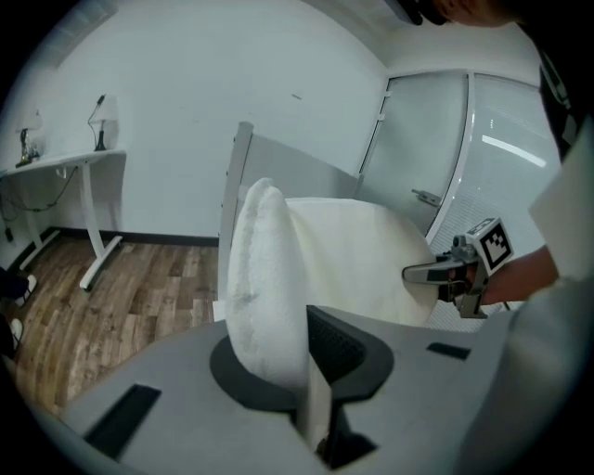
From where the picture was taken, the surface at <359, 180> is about 39.0 centimetres away.
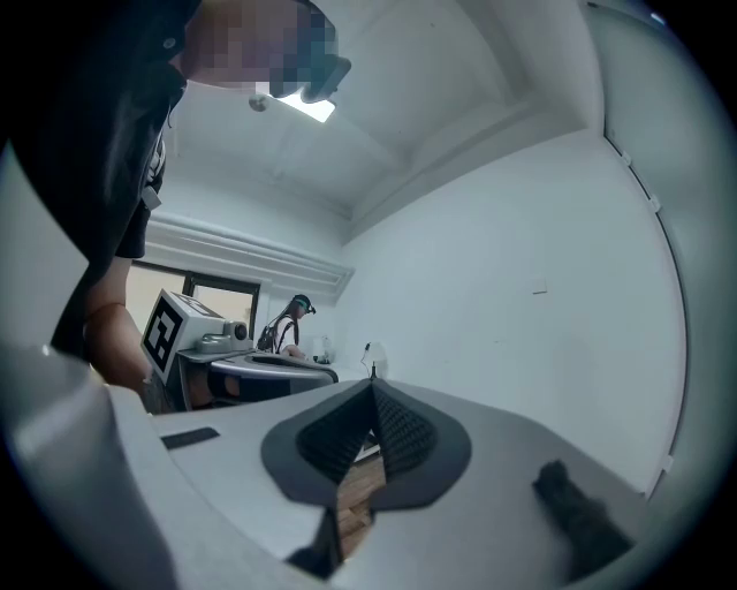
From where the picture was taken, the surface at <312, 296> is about 252.3 centimetres away.
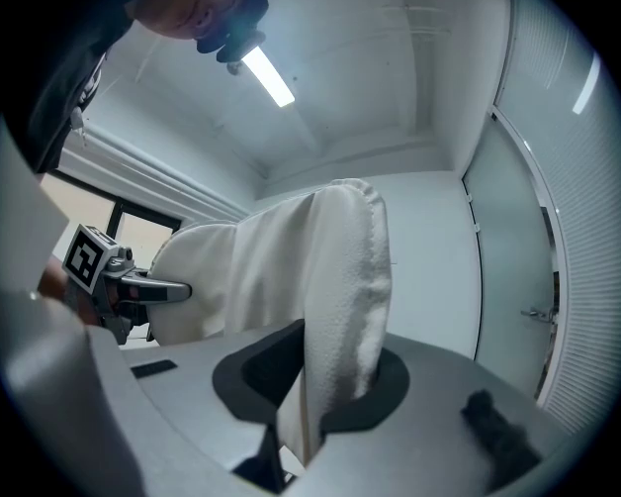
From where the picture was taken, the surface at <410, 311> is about 127.1 centimetres away.
